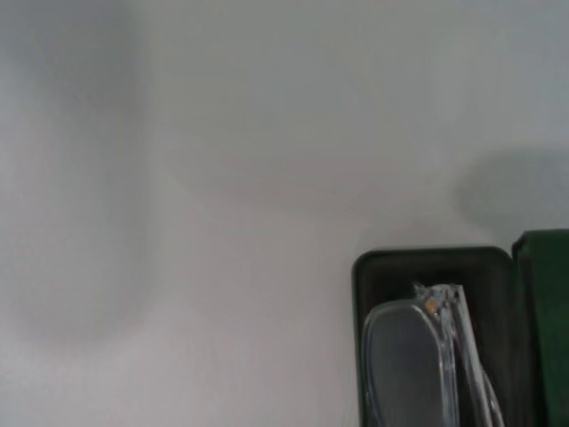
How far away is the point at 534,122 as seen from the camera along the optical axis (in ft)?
0.80

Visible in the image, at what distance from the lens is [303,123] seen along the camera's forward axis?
10.01 inches

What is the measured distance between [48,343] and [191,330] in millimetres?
64

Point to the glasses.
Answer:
(405, 355)

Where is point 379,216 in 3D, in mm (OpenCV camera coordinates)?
(41, 1, 246)

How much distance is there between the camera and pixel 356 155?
0.822 ft

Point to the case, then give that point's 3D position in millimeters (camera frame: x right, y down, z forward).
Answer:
(426, 263), at (57, 21, 227)

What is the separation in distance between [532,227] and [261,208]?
0.12m

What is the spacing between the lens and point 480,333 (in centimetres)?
22.1

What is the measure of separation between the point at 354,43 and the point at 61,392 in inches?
8.18

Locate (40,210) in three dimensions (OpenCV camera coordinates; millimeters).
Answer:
(-115, -2, 250)

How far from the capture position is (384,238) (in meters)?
0.24

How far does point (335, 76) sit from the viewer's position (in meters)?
0.26

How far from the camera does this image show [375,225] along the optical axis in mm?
246

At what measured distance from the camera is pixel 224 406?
0.24 meters

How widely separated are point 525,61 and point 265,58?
0.12 metres
